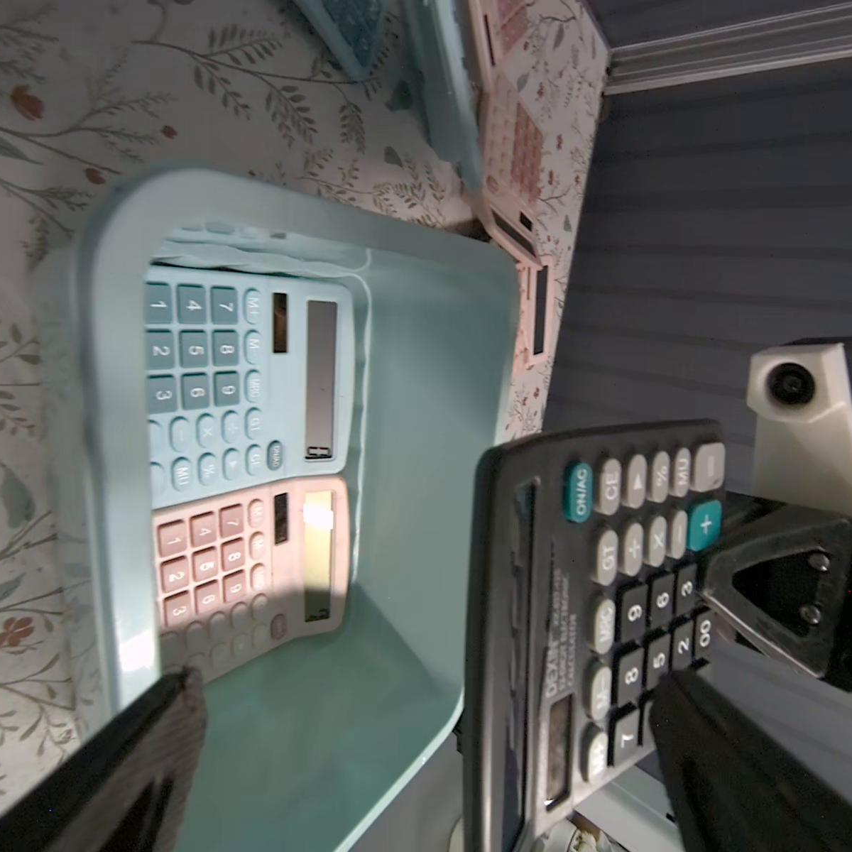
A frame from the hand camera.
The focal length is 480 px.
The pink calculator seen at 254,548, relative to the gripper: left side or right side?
left
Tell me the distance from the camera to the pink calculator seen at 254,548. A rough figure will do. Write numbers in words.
thirty centimetres
